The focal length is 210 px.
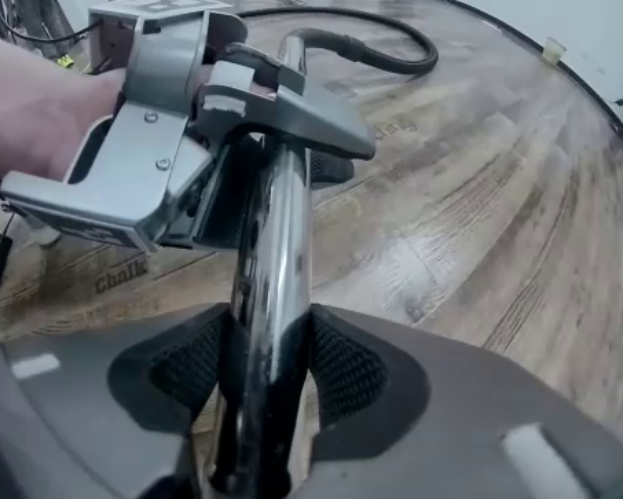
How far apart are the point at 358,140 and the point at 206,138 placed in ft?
0.31

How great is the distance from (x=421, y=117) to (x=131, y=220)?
513 mm

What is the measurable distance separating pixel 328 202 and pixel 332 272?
0.10m

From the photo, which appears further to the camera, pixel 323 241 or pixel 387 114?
pixel 387 114

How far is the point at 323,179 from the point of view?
13.9 cm

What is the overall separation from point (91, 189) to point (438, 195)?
1.278 ft

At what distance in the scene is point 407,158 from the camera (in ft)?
1.08

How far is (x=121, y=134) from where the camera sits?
0.190ft

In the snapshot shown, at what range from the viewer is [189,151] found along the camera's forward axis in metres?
0.08

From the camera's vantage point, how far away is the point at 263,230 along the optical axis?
8.0 centimetres

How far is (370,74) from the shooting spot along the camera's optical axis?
0.42 meters

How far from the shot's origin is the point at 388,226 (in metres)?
0.28

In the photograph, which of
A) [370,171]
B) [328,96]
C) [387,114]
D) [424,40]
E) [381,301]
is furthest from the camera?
[424,40]

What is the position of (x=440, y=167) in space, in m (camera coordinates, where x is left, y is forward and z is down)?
(-0.233, 0.330, -0.133)

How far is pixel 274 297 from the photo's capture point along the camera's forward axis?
75 millimetres

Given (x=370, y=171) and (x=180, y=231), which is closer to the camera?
(x=180, y=231)

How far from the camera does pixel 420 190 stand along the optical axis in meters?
0.31

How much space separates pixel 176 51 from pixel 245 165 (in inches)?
3.01

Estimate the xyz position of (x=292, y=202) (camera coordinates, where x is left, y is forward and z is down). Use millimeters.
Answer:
(8, 85, -19)

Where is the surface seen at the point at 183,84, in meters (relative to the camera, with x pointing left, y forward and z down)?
(0.057, 0.065, -0.075)

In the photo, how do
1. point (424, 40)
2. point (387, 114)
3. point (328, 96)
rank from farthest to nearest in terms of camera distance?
point (424, 40), point (387, 114), point (328, 96)

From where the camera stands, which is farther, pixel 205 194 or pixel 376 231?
pixel 376 231

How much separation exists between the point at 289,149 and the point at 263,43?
0.77 metres
